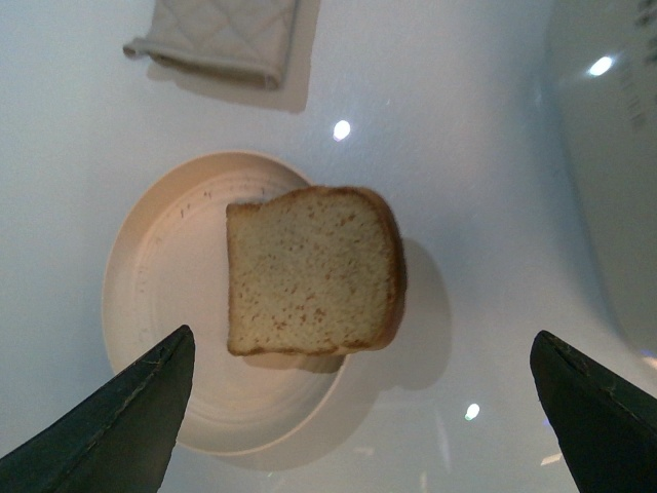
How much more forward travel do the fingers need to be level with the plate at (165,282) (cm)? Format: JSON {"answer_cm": 20.9}
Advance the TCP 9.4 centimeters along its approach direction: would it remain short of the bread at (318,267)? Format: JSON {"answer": true}
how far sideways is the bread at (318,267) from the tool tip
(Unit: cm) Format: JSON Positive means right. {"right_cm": -1.5}
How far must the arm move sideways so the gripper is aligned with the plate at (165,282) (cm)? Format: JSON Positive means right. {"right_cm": -14.7}
